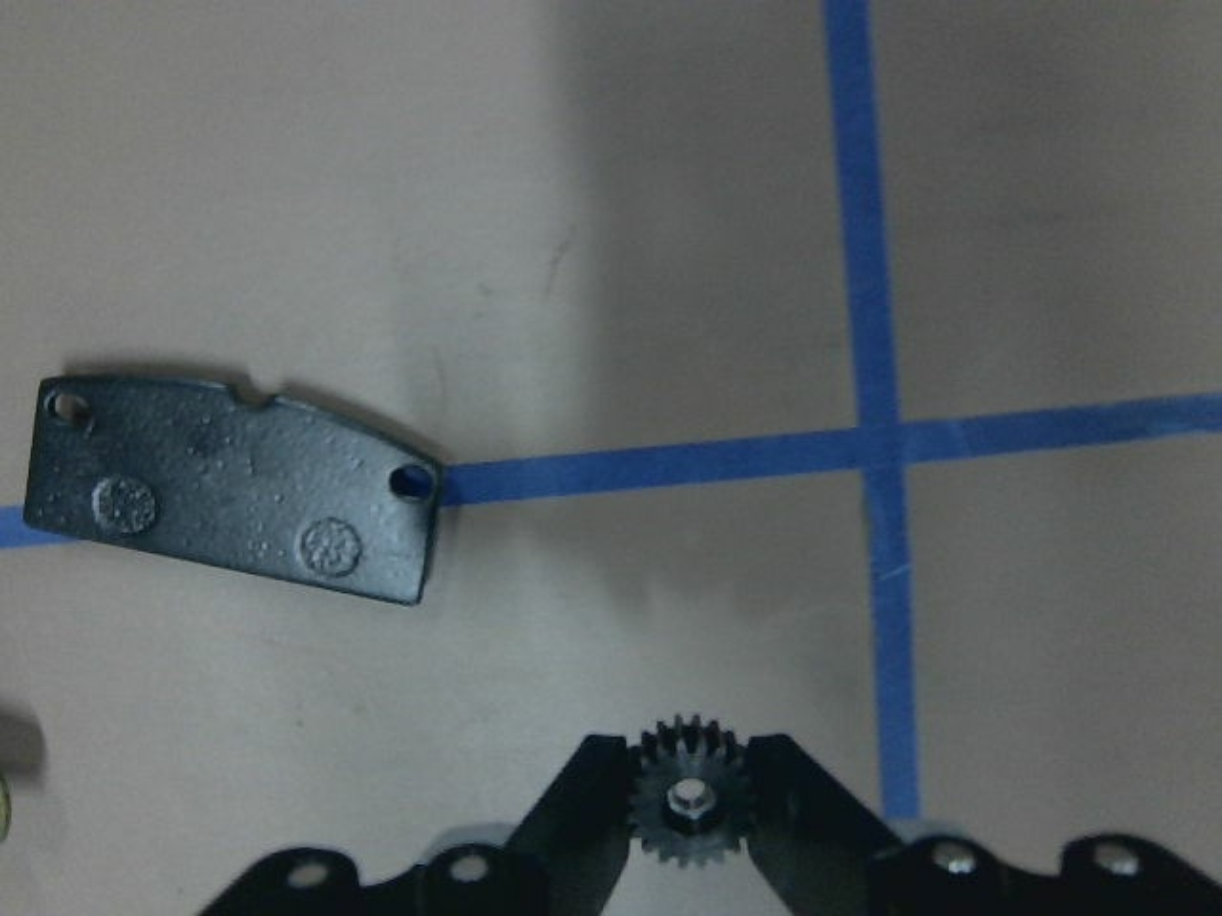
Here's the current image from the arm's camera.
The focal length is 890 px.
How much jaw opening does the gear require in inches? About 0.7 in
Guess how far the gear is from the lens. Use inches. About 5.4 in
